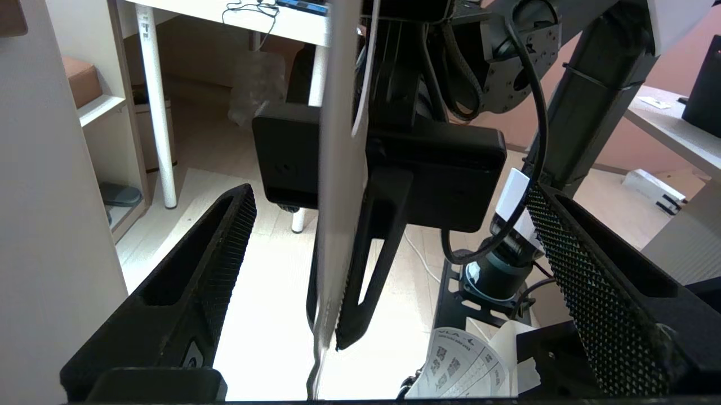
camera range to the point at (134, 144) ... 114cm.
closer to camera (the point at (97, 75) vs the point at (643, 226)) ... The point at (97, 75).
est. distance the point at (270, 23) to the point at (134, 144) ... 61cm.
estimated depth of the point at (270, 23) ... 88cm.
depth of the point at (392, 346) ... 111cm.
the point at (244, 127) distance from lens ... 180cm.
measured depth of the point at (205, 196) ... 142cm.
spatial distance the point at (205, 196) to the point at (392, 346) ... 90cm.
